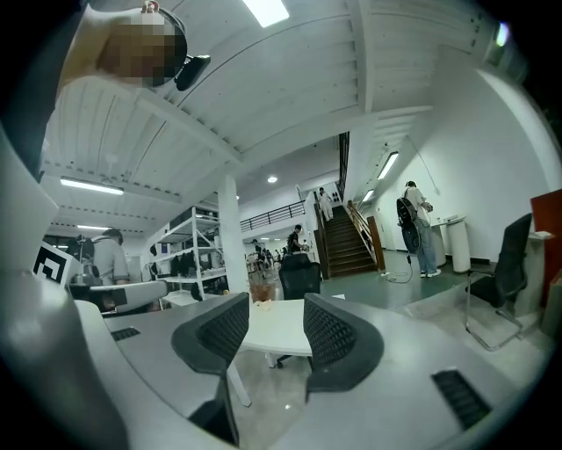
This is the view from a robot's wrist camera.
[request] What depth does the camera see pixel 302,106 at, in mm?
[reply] approximately 1300 mm
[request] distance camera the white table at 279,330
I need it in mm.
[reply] approximately 614 mm
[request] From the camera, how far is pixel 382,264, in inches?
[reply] approximately 98.7 in
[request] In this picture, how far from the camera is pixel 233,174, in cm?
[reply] approximately 206.1 cm
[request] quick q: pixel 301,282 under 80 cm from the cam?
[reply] no
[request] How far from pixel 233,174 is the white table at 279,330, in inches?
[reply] approximately 86.2 in
